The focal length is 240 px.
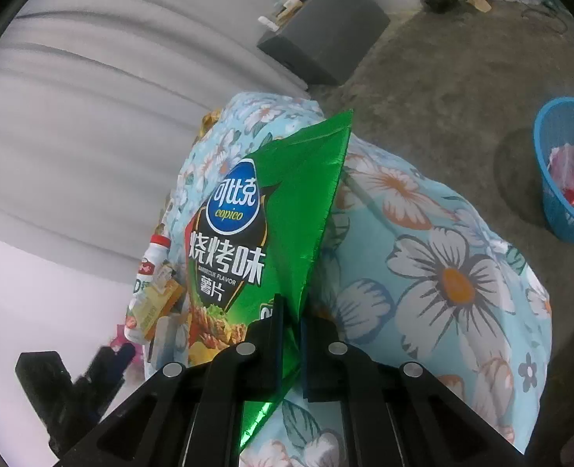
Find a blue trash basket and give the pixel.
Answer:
(569, 170)

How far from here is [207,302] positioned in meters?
0.15

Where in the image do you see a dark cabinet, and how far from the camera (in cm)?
(323, 38), 75.1 cm

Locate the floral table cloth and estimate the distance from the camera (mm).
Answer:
(436, 284), 72 mm

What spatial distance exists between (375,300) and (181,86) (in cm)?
113.2

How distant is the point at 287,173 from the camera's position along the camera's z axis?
0.398 ft

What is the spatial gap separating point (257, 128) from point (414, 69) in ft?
2.63

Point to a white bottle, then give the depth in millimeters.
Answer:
(152,264), 349 millimeters

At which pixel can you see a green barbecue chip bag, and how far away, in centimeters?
(265, 229), 12.8 centimeters

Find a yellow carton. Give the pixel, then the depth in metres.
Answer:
(160, 303), 0.234 metres

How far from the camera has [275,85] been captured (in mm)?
993

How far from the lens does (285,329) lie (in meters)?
0.10

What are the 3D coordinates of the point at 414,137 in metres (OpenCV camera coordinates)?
(0.369, -0.286, 0.597)

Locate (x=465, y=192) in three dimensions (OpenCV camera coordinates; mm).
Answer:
(422, -102, 451)

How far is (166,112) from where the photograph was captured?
887mm

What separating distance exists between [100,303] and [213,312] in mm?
1339

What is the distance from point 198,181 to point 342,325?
12.35 inches

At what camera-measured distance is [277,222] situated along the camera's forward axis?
0.12 metres

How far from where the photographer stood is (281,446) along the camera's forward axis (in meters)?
0.09

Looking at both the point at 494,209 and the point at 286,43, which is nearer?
the point at 494,209

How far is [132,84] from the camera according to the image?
738 mm

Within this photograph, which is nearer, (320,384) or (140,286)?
(320,384)

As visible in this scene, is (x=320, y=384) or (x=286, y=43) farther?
(x=286, y=43)
